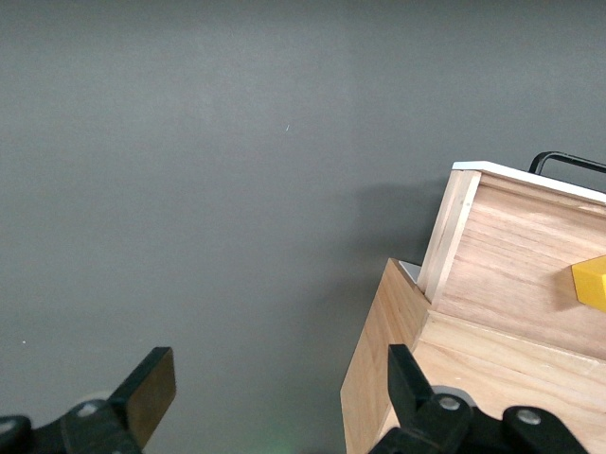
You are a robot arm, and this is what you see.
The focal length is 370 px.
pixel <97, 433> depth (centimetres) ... 9.3
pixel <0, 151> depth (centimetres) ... 56.3
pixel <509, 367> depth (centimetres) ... 38.8
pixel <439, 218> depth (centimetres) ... 44.7
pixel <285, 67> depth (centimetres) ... 52.6
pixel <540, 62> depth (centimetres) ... 51.6
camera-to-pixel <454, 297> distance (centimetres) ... 46.0
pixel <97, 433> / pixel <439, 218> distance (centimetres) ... 42.0
